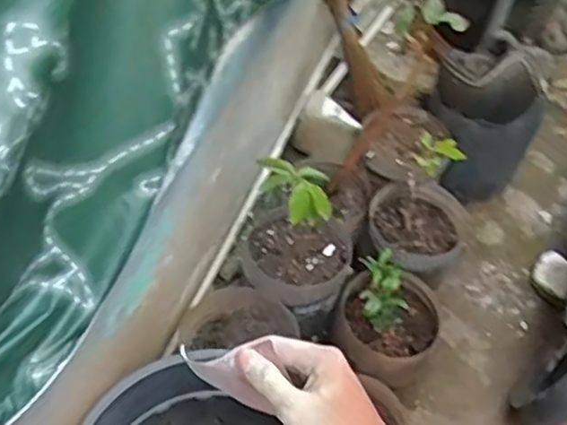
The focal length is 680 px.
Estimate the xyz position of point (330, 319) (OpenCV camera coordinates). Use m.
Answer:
(0.121, 0.275, 1.752)

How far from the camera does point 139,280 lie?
1.306 m

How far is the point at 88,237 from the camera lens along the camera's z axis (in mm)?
892

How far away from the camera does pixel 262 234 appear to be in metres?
1.651

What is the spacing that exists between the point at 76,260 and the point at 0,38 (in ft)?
1.203

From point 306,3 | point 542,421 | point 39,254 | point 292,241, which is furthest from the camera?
point 306,3

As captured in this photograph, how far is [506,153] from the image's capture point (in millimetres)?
1997

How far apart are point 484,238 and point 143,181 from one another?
1401 mm

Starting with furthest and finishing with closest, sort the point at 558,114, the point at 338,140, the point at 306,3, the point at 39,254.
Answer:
1. the point at 558,114
2. the point at 338,140
3. the point at 306,3
4. the point at 39,254

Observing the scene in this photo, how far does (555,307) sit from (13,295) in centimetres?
145.8

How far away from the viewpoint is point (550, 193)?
2.106 meters

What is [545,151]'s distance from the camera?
234.5cm

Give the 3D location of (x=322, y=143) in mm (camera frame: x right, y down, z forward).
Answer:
(118, -211, 2073)

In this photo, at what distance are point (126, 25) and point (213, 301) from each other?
845mm

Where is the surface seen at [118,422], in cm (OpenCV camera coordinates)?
(-30.1, 38.5, 125.3)

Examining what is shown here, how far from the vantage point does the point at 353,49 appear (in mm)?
2156

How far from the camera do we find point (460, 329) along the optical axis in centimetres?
180.2

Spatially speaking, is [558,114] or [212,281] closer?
[212,281]

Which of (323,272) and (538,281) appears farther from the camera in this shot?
(538,281)

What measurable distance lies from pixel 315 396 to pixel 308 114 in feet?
5.352

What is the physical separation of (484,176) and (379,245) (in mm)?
542

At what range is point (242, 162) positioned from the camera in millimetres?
1701

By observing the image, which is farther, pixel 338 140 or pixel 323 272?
pixel 338 140
